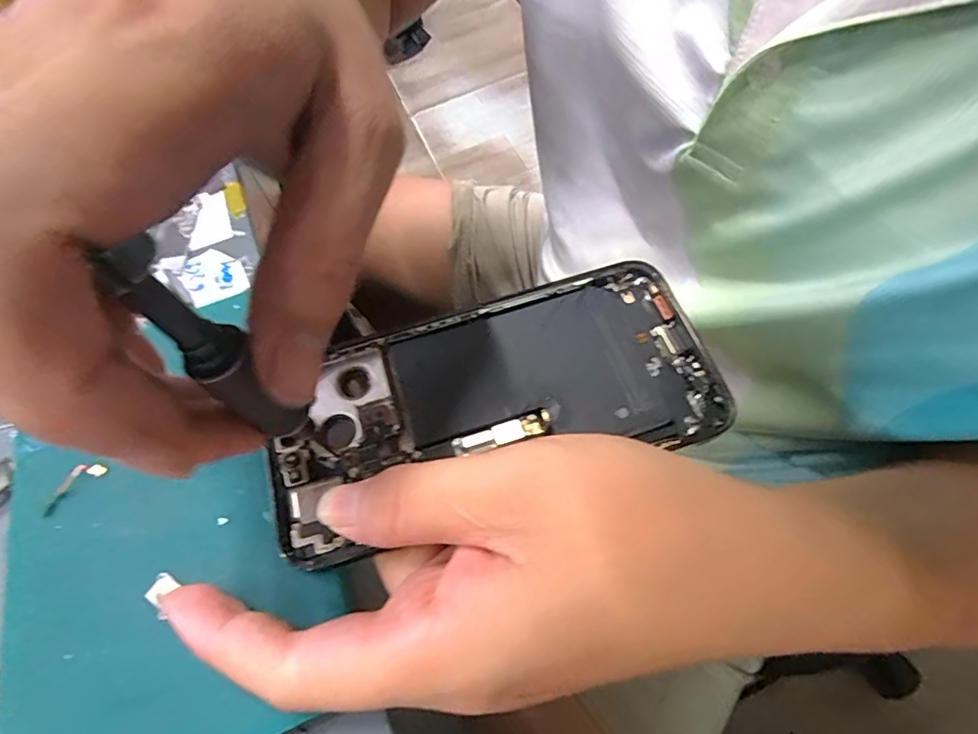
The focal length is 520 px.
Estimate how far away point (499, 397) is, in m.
0.18
